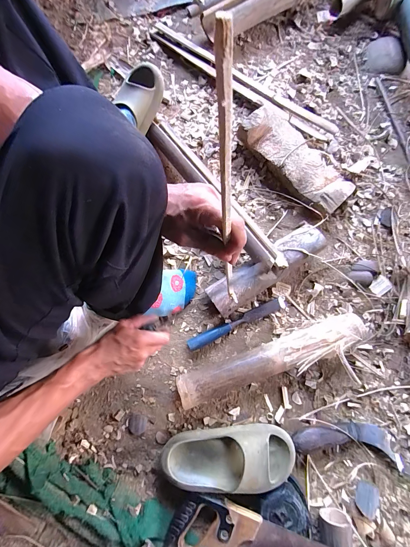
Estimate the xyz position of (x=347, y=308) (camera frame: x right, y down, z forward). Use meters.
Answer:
(0.320, 0.079, 0.587)

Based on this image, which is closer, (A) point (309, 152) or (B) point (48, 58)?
(B) point (48, 58)

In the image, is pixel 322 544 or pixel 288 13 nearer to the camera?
pixel 322 544

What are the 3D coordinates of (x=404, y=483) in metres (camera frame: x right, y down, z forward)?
(0.396, 0.416, 0.518)

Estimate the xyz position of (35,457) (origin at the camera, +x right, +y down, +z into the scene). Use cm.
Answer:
(-33.1, 35.8, 50.9)

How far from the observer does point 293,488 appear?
1.630 feet

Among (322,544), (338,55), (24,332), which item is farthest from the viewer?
(338,55)

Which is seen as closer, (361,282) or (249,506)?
(249,506)

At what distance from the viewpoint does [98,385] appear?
560mm

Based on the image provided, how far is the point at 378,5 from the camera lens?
0.725 metres

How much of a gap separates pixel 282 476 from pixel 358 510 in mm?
170

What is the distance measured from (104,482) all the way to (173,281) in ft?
1.368

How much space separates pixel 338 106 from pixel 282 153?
0.252 m

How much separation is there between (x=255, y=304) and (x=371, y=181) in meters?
0.419

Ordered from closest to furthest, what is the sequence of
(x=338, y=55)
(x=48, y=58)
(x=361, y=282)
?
1. (x=48, y=58)
2. (x=361, y=282)
3. (x=338, y=55)

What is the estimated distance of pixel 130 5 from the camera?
2.393ft

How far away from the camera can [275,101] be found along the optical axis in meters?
0.668

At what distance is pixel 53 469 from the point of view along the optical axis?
505mm

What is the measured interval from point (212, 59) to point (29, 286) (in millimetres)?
757

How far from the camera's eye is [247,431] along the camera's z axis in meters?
0.509

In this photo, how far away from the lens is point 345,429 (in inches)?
20.62

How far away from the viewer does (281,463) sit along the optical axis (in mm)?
491

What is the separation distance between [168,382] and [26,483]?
31.5 centimetres
